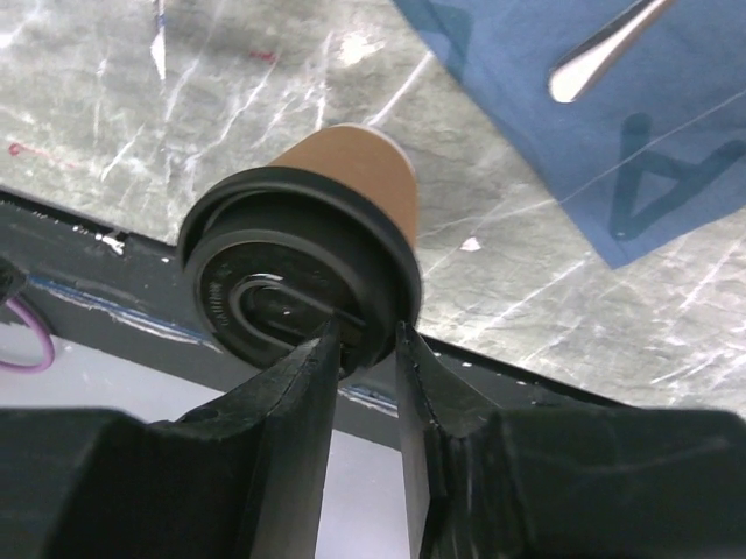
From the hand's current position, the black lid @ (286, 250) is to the left.
